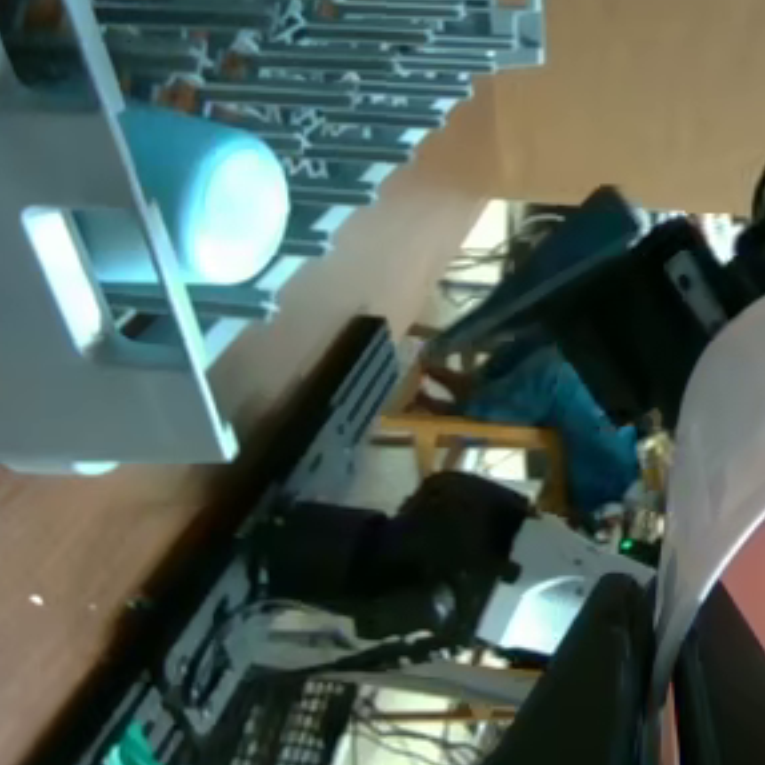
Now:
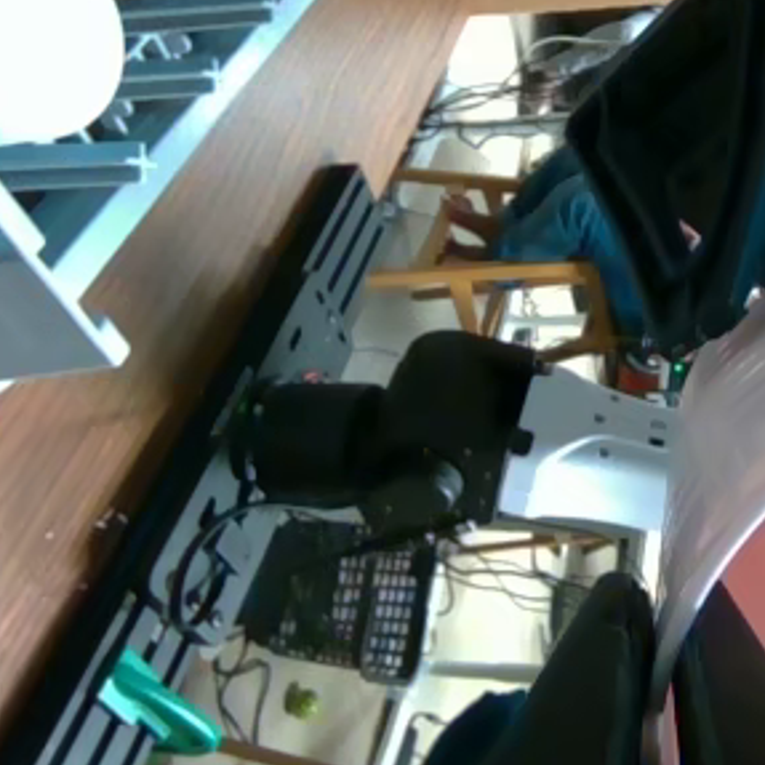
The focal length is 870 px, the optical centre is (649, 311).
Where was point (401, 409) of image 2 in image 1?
[408, 532]
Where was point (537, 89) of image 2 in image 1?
[520, 257]
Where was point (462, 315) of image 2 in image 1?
[420, 466]
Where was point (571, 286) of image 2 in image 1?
[527, 451]
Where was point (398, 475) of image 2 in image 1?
[400, 589]
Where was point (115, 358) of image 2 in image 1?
[228, 455]
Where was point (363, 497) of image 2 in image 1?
[364, 605]
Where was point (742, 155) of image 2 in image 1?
moved
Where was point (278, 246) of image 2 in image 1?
[312, 379]
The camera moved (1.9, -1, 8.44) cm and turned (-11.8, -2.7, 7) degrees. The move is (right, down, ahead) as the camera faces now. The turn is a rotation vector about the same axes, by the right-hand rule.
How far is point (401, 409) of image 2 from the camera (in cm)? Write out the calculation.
In image 1: (408, 532)
Lens distortion: small
With the camera's turn undone = (408, 532) rotated by (11.8, 2.7, -7) degrees = (475, 371)
Shift in x = 475 − 401 = 74 px
Pixels from centre = 475 − 649 = -174 px
Depth = (focal length × move right − pixels from centre × move ahead) ÷ shift = (870 × 1.9 − (-174) × 8.44) ÷ 74 = (1653 − (-1468.56)) ÷ 74 = 3121.56 ÷ 74 = 42.2 cm
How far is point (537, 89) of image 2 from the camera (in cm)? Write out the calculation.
In image 1: (520, 257)
Lens distortion: small
With the camera's turn undone = (520, 257) rotated by (11.8, 2.7, -7) degrees = (541, 88)
Shift in x = 541 − 537 = 4 px, too small to triangulate
Depth by eye ≈ 369.4 cm
